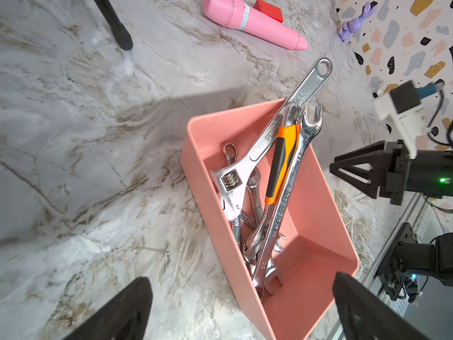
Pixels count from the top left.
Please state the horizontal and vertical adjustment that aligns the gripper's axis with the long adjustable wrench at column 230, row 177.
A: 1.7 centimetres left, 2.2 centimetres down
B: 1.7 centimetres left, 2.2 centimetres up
A: 1.7 centimetres left, 2.2 centimetres down
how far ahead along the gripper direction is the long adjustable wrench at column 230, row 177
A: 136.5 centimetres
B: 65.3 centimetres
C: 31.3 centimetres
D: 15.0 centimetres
D: 15.0 centimetres
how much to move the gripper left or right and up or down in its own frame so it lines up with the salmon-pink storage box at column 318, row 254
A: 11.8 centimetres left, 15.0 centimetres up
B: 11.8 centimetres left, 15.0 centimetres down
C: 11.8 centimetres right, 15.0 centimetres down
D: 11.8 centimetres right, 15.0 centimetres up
C: 11.8 centimetres right, 15.0 centimetres down
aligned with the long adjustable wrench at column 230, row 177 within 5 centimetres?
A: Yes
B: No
A: Yes
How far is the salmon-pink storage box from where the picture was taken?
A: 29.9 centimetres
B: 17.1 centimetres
A: 29.9 centimetres
